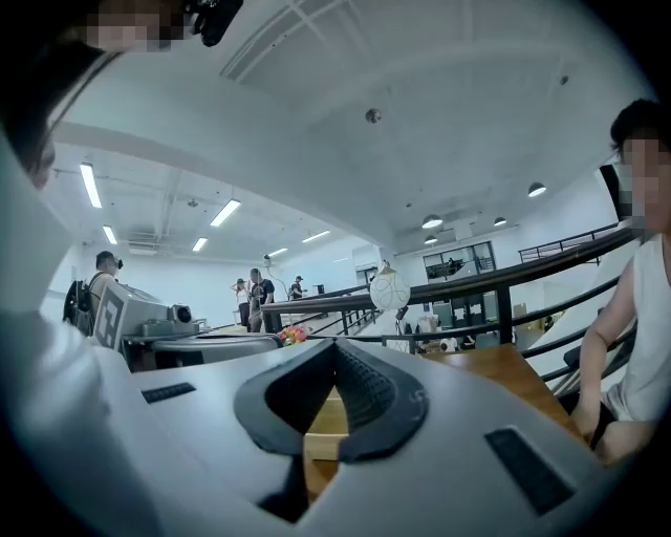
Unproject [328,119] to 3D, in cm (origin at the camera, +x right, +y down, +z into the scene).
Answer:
(-11.8, -212.7, 183.4)

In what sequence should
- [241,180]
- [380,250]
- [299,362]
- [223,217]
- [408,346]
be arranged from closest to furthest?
[299,362] → [408,346] → [241,180] → [223,217] → [380,250]

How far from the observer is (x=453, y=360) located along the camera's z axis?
1.436ft

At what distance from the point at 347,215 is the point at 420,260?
5094 millimetres

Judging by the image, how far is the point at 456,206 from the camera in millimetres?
4425

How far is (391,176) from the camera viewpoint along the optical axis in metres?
3.186

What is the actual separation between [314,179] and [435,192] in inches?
140.05

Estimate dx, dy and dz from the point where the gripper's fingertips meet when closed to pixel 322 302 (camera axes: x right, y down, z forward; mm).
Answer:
(-77, 170, 807)

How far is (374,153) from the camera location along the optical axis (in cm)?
256.0

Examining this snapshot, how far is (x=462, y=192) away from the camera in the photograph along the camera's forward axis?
370.8 centimetres

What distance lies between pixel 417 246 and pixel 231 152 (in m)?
7.016

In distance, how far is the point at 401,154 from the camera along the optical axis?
2.596 metres

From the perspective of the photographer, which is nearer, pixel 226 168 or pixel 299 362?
pixel 299 362

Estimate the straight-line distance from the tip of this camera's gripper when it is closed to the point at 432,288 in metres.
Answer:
0.660

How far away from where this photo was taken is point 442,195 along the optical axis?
3.895 meters

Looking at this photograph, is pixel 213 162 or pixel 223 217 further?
pixel 223 217

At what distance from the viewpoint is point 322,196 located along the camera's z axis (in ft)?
7.459

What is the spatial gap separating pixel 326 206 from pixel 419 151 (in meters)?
2.207

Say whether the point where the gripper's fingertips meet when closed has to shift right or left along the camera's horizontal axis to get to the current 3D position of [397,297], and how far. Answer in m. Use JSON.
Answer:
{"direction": "right", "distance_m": 0.187}

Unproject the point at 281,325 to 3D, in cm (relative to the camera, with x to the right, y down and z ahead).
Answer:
(-43.2, 47.8, 115.7)

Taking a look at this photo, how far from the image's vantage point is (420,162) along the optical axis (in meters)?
2.766

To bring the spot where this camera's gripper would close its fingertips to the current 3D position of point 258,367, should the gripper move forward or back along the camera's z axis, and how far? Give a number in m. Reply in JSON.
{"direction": "back", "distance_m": 0.042}

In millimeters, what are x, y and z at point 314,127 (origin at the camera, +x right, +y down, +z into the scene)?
(-343, -2068, 1940)

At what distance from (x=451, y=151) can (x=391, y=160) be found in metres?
1.305

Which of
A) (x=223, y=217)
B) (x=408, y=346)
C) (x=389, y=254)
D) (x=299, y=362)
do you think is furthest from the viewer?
(x=389, y=254)

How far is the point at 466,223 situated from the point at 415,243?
7.162 ft

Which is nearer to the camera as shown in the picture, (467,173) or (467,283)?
(467,283)
